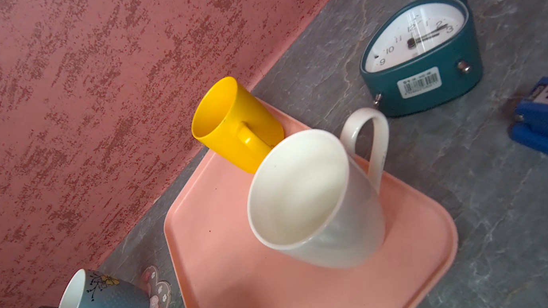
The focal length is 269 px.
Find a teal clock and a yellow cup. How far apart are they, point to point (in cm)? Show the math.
Teal clock: pixel (421, 50), depth ≈ 21.7 cm
Yellow cup: pixel (235, 125), depth ≈ 29.9 cm
Offset in the image plane ≈ 16.5 cm
Depth offset = 29.9 - 21.7 = 8.2 cm
Distance = √(offset in the image plane² + depth offset²) = √(16.5² + 8.2²) = 18.4 cm
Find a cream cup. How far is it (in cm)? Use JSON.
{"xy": [309, 199], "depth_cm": 23.6}
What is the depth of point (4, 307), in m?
0.688
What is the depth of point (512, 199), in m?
0.186
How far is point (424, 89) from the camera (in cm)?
22.6
